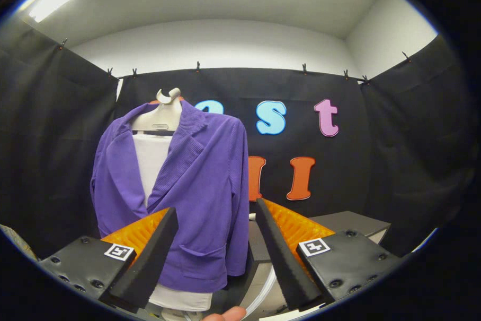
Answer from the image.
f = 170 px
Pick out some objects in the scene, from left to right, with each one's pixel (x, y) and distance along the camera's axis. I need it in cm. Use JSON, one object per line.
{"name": "white clothes hanger", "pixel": [166, 116], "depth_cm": 45.6}
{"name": "purple blazer", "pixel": [203, 175], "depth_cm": 38.2}
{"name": "blue letter", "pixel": [212, 106], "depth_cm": 116.2}
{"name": "orange letter", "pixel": [255, 163], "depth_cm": 103.0}
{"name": "blue letter", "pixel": [271, 113], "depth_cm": 108.8}
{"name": "orange letter", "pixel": [299, 190], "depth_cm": 95.5}
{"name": "pink letter", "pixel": [325, 110], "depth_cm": 103.3}
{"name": "black curtain", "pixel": [339, 181], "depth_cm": 91.8}

